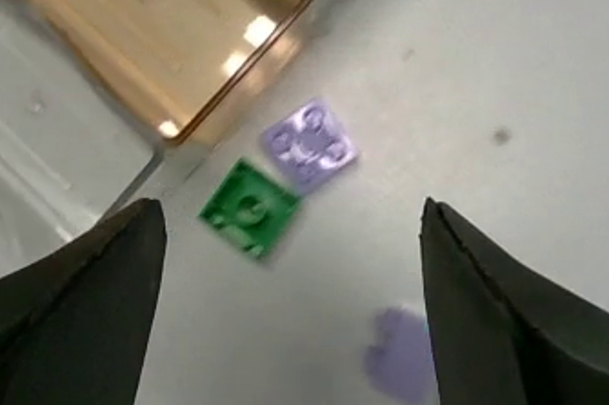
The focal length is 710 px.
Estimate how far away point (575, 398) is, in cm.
6.2
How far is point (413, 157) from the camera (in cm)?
32.1
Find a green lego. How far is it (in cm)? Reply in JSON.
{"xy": [251, 209], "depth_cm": 30.7}
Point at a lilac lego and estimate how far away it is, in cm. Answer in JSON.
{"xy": [311, 148], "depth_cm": 30.4}
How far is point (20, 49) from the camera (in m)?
0.334
